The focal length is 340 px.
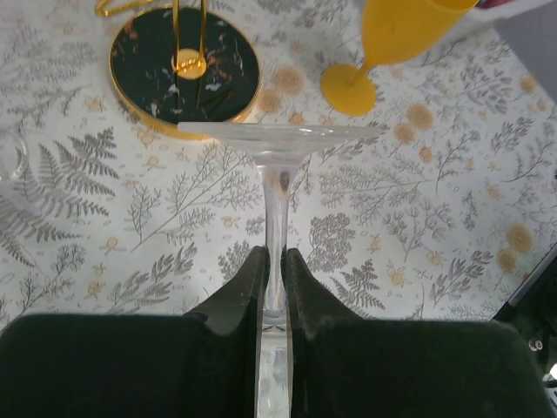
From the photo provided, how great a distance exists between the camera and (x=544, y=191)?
0.468 metres

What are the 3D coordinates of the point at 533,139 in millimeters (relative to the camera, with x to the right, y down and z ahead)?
(370, -108, 491)

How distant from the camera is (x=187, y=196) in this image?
1.100 ft

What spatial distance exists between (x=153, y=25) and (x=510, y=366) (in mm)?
416

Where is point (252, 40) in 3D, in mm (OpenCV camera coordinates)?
(-34, -209, 407)

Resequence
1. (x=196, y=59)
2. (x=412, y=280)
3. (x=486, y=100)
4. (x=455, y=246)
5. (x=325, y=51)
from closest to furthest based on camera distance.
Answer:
1. (x=196, y=59)
2. (x=412, y=280)
3. (x=455, y=246)
4. (x=325, y=51)
5. (x=486, y=100)

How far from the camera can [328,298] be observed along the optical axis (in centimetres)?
9.2

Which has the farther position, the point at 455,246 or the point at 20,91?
the point at 455,246

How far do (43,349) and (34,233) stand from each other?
0.321 meters

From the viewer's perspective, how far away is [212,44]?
0.366m

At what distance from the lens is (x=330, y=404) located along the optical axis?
3.2 centimetres

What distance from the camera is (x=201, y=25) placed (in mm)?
367

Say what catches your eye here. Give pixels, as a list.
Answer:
- wine glass (277, 196)

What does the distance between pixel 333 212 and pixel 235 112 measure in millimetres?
149

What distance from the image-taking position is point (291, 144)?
0.119 meters

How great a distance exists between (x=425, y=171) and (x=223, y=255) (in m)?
0.270

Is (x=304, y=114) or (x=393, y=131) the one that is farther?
(x=393, y=131)

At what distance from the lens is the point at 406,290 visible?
37.0 cm
